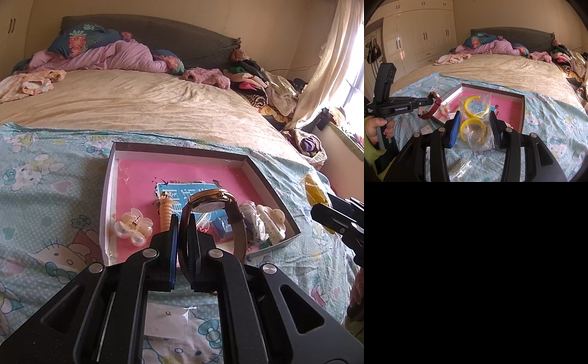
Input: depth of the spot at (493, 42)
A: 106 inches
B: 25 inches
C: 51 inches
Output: C
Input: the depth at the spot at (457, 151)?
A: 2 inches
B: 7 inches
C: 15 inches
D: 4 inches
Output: B
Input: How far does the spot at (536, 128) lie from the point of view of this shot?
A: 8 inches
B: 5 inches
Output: A
